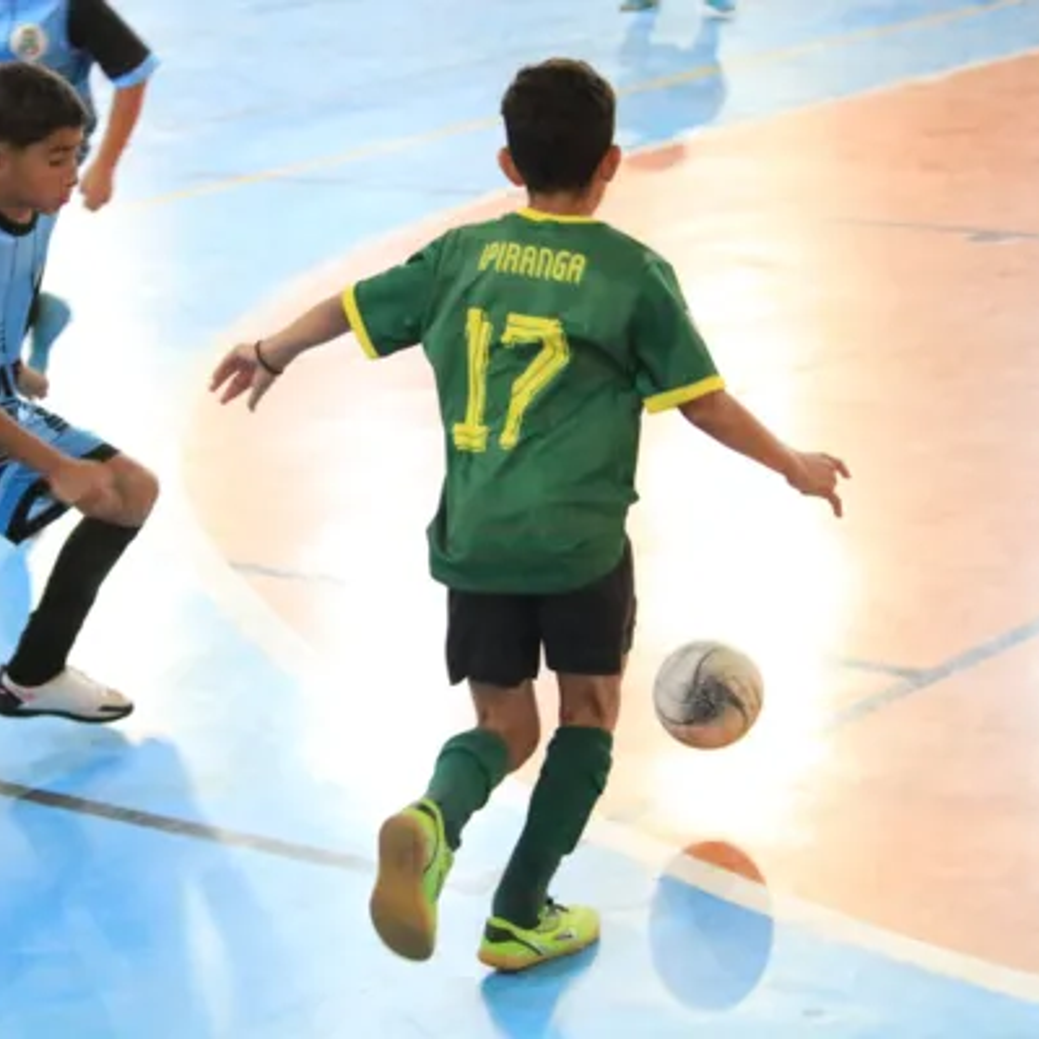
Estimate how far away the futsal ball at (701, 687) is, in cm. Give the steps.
Opposite edges: (651, 694), (764, 694)
True size ≈ 20.9 cm
Apparent size = 764 - 651 = 113 px
Focal length ≈ 4800 px
Distance from the camera = focal length * true size / apparent size = 4800 * 20.9 / 113 = 887.8 cm
